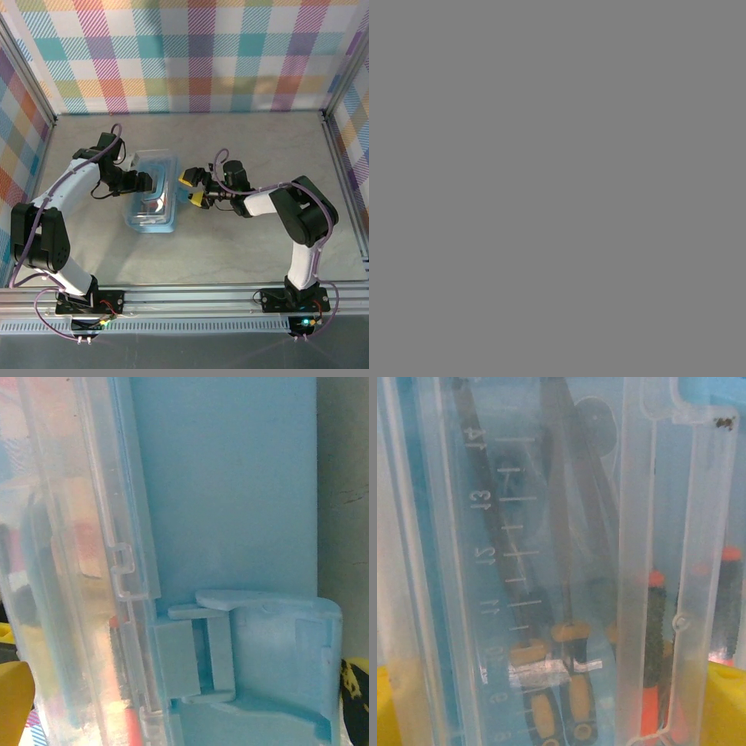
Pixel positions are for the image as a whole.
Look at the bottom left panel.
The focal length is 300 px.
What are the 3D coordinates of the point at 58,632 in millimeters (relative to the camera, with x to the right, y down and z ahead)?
(-45, 25, 106)

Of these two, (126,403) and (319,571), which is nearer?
(126,403)

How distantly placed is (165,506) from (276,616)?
44 millimetres

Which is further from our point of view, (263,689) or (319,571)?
(319,571)

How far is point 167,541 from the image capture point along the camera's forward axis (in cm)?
8.7

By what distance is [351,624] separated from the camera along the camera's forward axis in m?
0.145

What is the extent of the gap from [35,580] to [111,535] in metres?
0.036

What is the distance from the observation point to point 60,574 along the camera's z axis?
0.323 feet

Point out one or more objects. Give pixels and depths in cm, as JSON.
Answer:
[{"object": "latch", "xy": [196, 646], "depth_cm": 9.0}]

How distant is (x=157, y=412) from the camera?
8.0cm

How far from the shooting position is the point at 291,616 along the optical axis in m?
0.084

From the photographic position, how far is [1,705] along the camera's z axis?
0.078 metres

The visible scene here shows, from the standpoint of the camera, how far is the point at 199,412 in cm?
8.2

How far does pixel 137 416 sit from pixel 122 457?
0.037 feet

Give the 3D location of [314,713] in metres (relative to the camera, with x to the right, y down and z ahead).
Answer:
(0.038, 0.045, 0.089)

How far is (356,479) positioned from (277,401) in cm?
6.3

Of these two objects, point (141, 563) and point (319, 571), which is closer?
point (141, 563)

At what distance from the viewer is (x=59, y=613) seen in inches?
4.08
